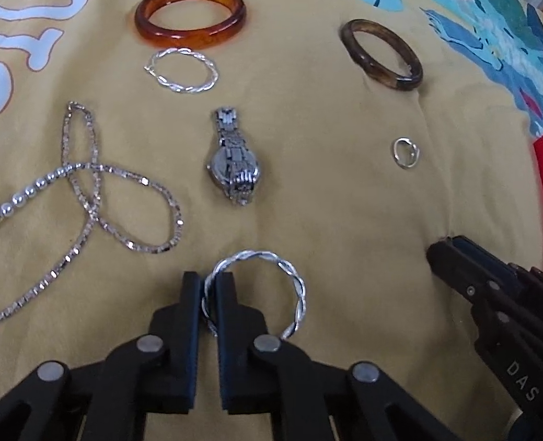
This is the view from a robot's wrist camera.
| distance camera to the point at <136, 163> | 4.9 inches |
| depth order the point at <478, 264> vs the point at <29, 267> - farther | the point at <478, 264> |
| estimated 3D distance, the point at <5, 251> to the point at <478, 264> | 8.5 inches |
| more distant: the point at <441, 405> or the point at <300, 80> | the point at <300, 80> |
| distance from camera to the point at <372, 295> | 5.4 inches |
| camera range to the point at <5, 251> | 3.5 inches |
